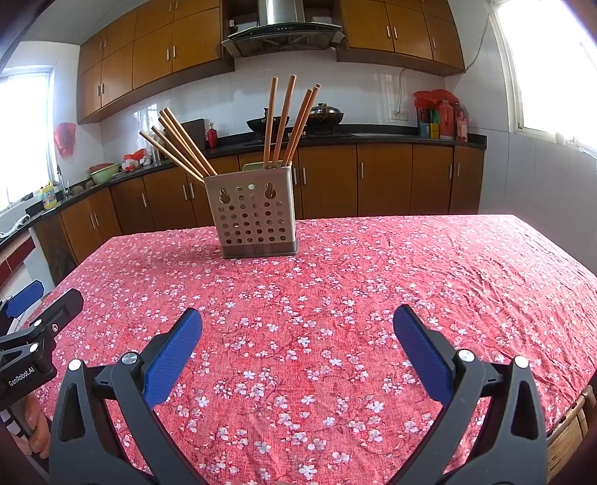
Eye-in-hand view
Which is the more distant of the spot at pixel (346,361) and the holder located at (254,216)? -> the holder located at (254,216)
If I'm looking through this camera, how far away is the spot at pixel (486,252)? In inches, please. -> approximately 12.6 in
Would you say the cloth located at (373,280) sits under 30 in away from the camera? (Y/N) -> Y
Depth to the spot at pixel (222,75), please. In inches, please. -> approximately 60.6 in
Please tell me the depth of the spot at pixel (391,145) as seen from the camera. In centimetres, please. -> approximately 134.5 cm
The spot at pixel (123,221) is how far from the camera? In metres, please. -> approximately 1.501 m
